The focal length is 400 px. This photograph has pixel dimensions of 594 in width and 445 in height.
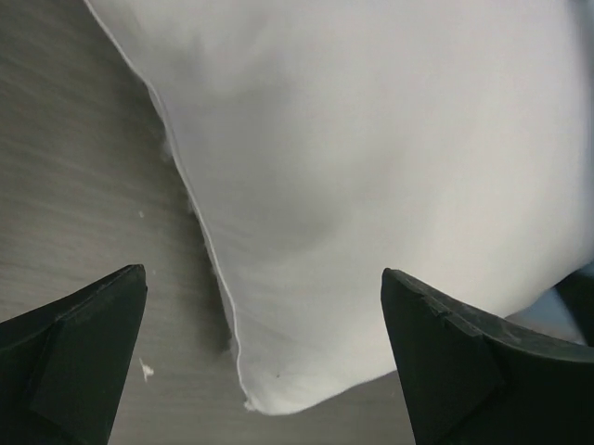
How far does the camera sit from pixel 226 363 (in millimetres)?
343

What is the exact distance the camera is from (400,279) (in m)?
0.13

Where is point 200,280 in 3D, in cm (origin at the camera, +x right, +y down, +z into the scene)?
(-7.6, 4.6, 31.1)

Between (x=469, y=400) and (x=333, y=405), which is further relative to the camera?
(x=333, y=405)

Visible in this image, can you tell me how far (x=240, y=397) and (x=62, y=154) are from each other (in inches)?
10.00

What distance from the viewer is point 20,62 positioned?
0.21 metres

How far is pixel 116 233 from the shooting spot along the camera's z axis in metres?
0.27

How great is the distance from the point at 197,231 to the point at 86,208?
79 mm

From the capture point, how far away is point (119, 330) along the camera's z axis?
11.8 cm

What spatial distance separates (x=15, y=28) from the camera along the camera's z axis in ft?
0.69

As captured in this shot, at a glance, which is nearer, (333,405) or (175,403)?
(175,403)

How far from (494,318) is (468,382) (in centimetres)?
1.9

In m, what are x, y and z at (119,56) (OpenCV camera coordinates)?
(-0.111, -0.104, 0.242)

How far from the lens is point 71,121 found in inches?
9.31

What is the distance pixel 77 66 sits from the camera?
0.759 ft

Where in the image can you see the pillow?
(387,167)

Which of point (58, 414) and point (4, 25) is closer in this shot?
point (58, 414)
